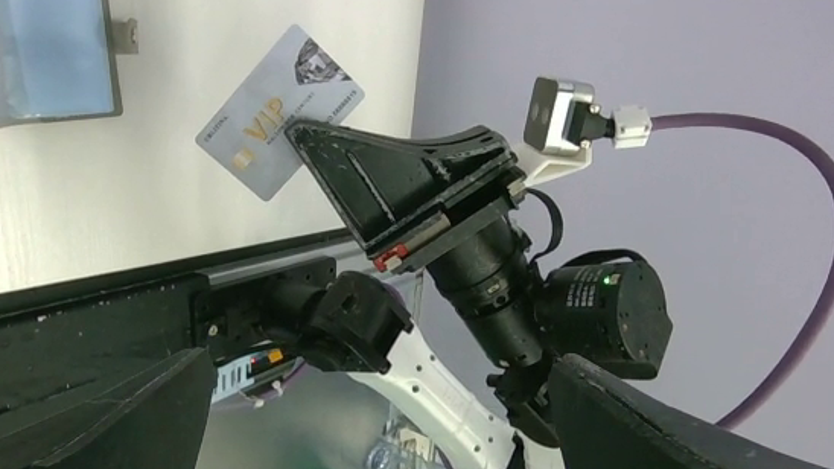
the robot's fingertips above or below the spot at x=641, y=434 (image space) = above
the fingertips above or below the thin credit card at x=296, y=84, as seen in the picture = below
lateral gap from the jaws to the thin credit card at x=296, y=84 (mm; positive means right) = -45
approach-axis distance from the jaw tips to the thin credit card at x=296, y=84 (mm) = 214
